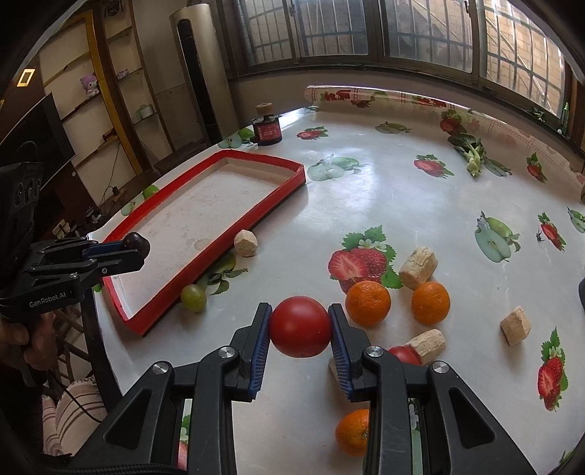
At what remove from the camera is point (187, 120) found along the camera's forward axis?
166.9cm

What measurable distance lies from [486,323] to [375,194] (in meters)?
0.208

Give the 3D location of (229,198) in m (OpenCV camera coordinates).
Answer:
(-0.101, -0.079, 0.315)

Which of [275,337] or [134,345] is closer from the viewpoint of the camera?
[275,337]

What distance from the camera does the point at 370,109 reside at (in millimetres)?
494

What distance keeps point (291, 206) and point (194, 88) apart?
190.0 cm

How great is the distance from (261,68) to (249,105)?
38.8 centimetres

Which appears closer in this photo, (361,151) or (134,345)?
(134,345)

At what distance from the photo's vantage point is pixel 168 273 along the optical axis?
0.236 m

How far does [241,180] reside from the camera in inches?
13.57

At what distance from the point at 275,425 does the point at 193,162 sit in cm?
46.4

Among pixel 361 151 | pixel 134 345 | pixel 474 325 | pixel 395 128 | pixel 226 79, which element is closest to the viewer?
pixel 474 325

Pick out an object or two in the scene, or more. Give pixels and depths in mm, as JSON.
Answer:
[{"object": "bench", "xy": [384, 204], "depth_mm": 265}, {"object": "red tomato", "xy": [300, 326], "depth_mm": 101}]

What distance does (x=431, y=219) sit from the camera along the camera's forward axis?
23.8 cm

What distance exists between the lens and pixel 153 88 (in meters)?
1.202

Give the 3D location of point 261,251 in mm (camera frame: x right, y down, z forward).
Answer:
(-40, 0, 242)

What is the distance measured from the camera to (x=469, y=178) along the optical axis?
0.944 ft

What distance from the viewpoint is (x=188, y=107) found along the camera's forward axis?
5.266ft
